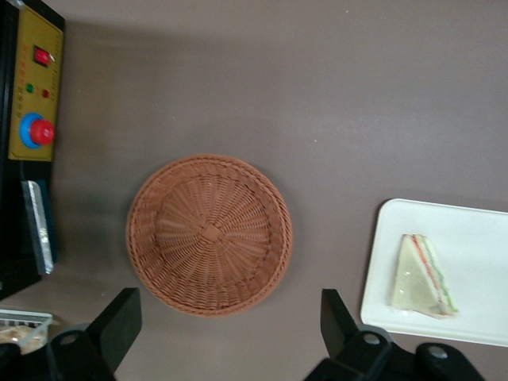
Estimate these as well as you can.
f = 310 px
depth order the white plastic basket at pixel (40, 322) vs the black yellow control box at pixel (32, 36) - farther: the white plastic basket
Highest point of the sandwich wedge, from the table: 3.9 inches
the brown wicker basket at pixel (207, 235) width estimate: 11.5 inches
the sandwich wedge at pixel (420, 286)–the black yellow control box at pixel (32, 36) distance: 30.0 inches
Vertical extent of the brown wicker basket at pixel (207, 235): 2.1 inches
